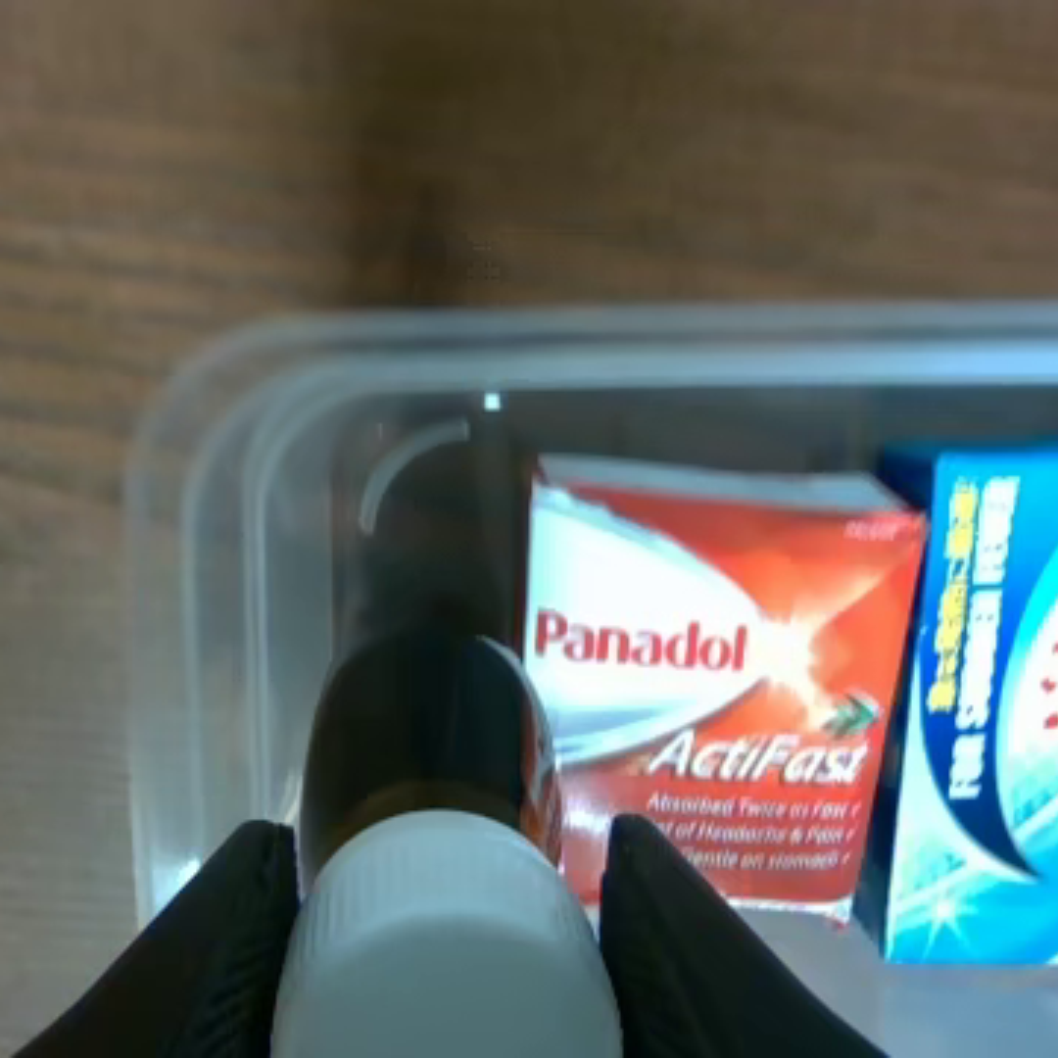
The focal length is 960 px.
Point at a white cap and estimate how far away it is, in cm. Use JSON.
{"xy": [445, 965], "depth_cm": 7.4}
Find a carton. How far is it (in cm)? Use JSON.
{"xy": [1033, 839], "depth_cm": 18.1}
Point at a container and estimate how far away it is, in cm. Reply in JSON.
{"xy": [703, 386], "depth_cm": 20.2}
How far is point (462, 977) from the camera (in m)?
0.07
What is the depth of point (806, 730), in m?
0.17
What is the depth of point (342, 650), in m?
0.21
